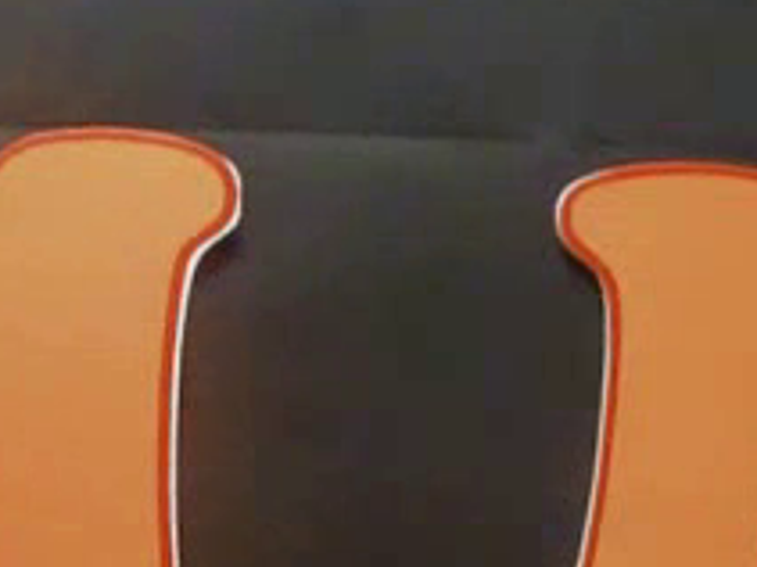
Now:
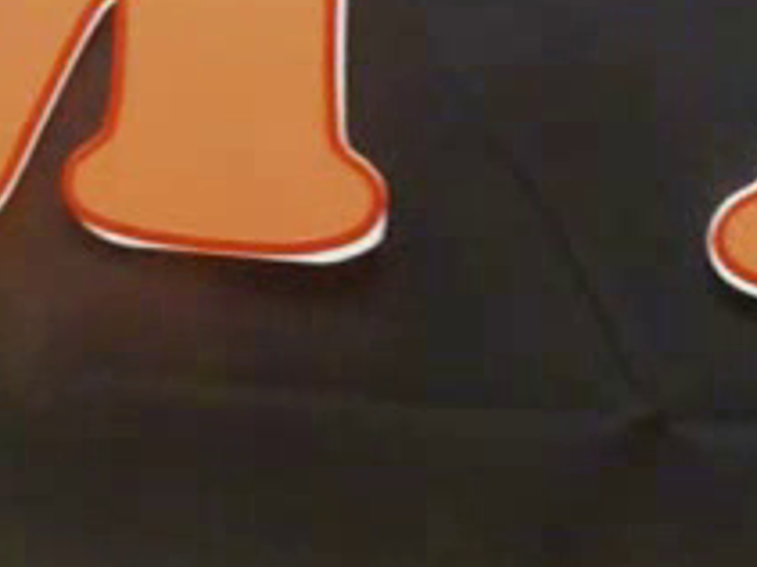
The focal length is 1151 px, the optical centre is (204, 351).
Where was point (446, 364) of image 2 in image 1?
out of view
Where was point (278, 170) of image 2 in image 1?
out of view
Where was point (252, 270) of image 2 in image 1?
out of view
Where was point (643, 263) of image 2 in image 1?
out of view
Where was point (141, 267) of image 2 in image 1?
out of view
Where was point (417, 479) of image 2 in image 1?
out of view
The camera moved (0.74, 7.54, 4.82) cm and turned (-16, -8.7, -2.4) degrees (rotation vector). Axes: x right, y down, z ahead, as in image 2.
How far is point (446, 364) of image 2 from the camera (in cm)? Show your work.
In image 1: out of view, so can't triangulate
Depth ≈ 51.9 cm
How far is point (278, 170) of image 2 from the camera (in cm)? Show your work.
In image 1: out of view, so can't triangulate
Depth ≈ 49.0 cm
